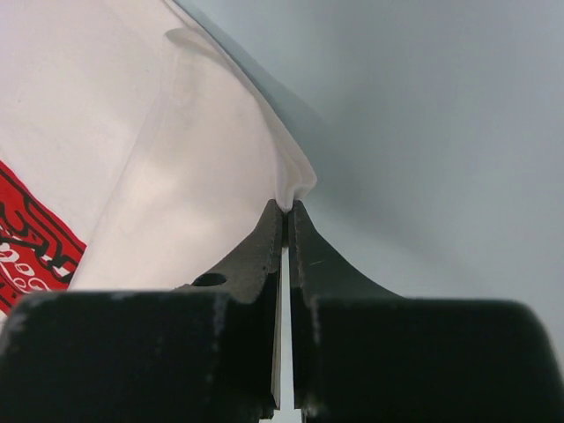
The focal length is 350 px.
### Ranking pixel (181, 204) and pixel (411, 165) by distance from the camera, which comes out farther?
pixel (181, 204)

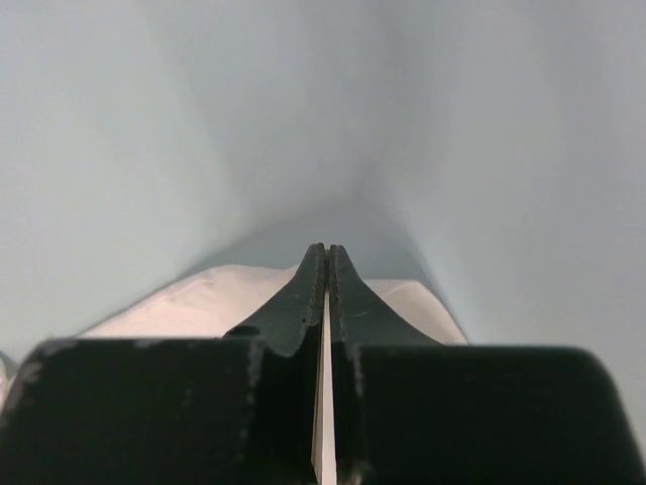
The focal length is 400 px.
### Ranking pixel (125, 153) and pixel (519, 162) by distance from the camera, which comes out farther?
pixel (125, 153)

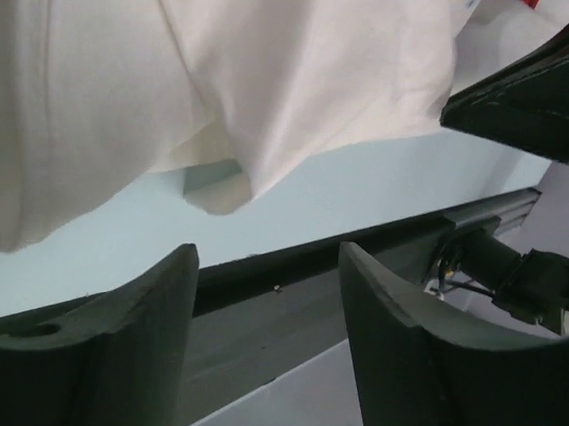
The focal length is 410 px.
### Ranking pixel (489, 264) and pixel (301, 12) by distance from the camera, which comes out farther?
pixel (489, 264)

